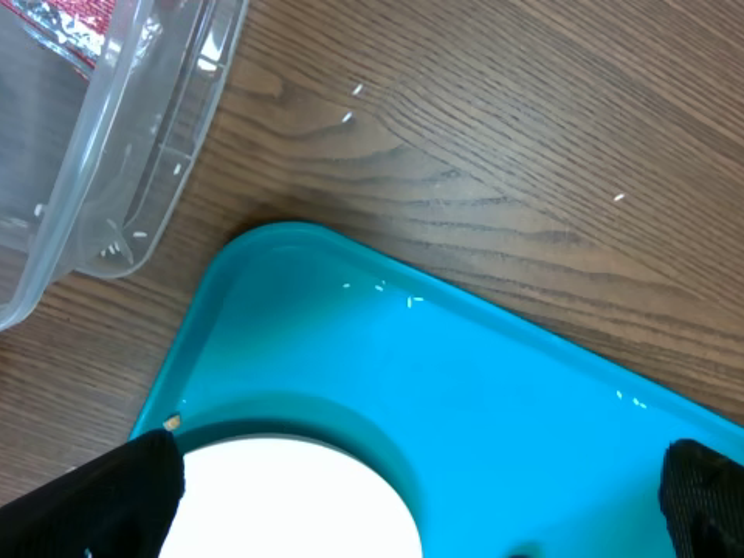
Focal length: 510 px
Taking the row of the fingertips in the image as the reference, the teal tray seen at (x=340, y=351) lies above it.
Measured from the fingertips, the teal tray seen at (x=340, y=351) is 19.8 cm away.
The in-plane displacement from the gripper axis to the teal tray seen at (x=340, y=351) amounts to 4.7 cm to the left and 9.0 cm down.
